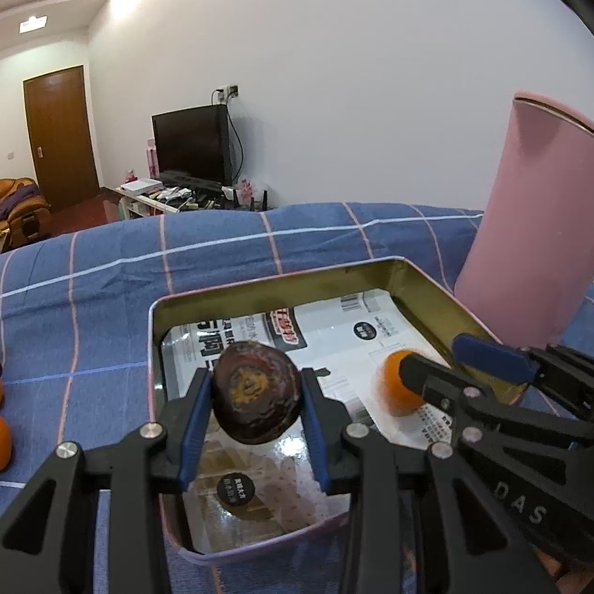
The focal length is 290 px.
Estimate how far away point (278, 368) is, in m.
0.105
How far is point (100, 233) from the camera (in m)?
0.233
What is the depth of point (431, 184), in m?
0.795
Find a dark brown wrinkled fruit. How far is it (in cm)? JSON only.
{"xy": [257, 397], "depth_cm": 10.0}
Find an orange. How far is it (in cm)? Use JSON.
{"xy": [392, 397], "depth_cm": 14.7}
